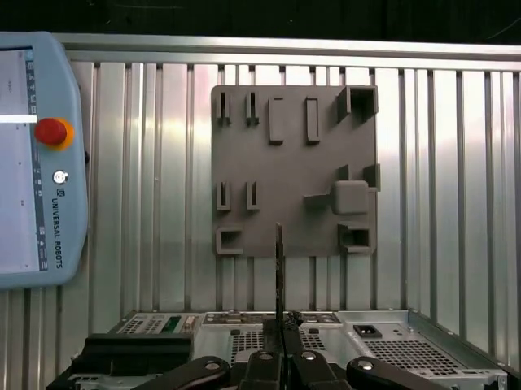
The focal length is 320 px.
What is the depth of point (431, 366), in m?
0.29
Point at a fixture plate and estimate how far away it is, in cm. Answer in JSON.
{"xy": [292, 171], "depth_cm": 40.7}
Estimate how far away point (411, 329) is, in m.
0.38
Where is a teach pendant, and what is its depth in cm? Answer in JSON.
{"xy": [32, 162], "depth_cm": 36.8}
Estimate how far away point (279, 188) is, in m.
0.41
